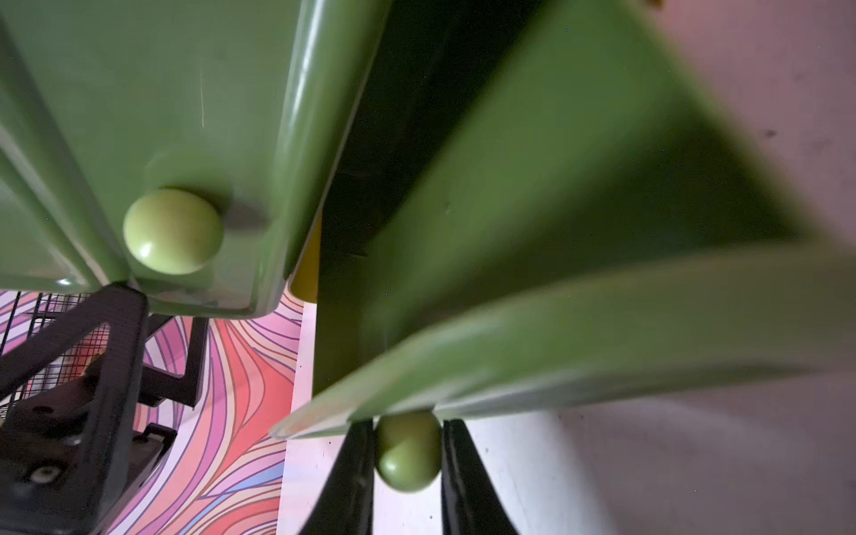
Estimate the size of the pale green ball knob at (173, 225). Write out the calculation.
Actual size ≈ 2.0 cm
Edge pixels: (159, 271), (185, 192)
Size in pixels = sqrt((185 - 159)^2 + (271 - 192)^2) = 83 px
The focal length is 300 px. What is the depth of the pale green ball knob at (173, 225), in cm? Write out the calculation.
Distance from the camera = focal length * actual size / size in pixels = 300 * 2.0 / 83 = 7.2 cm
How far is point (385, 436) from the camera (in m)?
0.080
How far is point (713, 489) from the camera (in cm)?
6.4
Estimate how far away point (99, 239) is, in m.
0.093
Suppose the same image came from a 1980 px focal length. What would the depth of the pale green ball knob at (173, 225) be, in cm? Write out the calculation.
Distance from the camera = focal length * actual size / size in pixels = 1980 * 2.0 / 83 = 47.7 cm
